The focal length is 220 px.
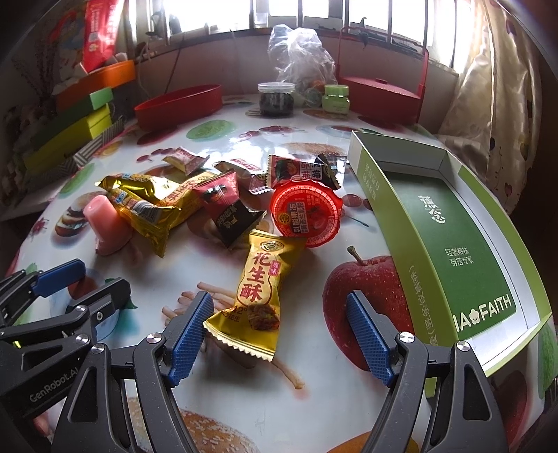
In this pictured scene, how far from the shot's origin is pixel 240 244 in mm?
152

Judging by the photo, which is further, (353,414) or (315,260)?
(315,260)

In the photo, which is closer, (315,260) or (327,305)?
(327,305)

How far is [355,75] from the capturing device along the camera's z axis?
0.47 m

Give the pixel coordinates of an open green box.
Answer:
(450, 240)

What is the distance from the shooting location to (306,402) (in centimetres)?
8.3

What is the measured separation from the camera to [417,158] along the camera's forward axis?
0.707ft

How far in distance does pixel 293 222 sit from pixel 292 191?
0.068ft

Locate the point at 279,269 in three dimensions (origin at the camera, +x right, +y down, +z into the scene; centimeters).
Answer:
(0.1, 1.8, 11.8)

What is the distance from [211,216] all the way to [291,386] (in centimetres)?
12.6

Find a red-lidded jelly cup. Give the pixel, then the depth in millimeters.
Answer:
(307, 214), 136 millimeters

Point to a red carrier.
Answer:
(382, 93)

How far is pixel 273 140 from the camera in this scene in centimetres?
26.9

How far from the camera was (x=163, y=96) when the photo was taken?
0.42m

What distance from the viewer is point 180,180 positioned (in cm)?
20.7

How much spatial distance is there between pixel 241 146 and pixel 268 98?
163 mm

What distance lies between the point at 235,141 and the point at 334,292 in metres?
0.24

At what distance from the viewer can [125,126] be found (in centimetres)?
44.6

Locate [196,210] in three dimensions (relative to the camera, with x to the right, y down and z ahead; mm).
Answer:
(-69, -23, 173)

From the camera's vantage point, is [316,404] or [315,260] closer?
[316,404]

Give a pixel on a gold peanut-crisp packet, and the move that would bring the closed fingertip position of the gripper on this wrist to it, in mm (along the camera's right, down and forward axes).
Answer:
(259,292), offset (-10, -8, -23)
